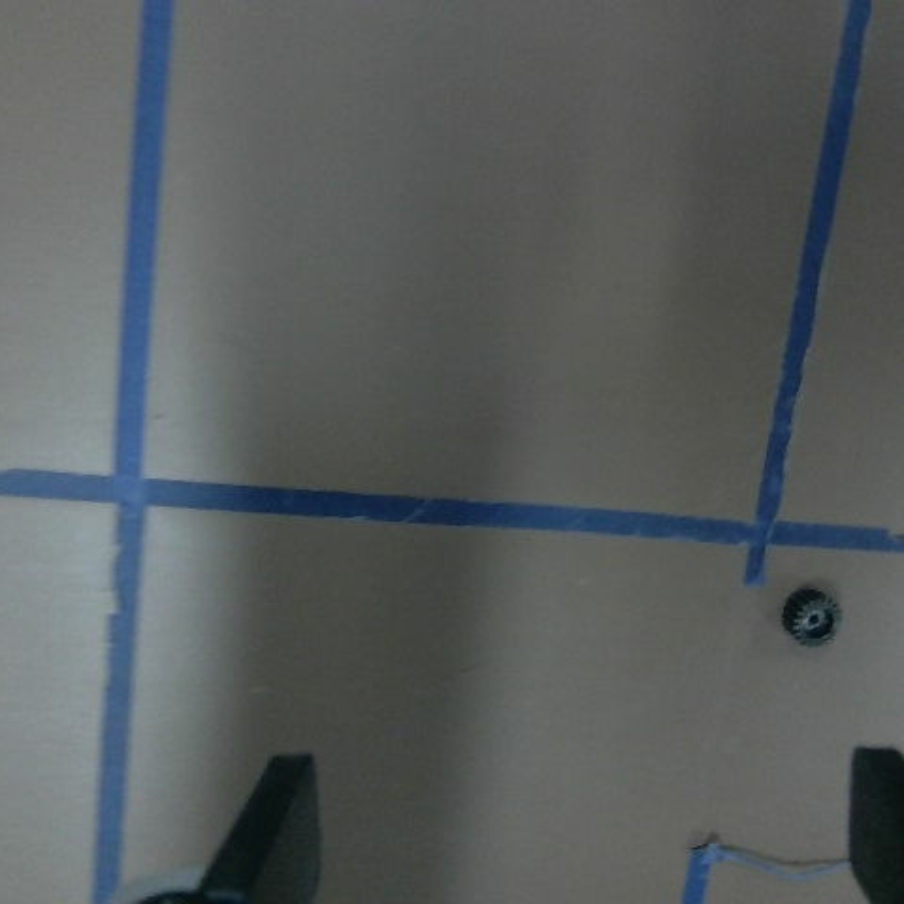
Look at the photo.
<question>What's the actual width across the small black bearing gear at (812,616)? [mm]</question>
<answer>Around 26 millimetres.</answer>
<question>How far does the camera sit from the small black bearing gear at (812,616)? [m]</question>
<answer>Around 0.364 metres.</answer>
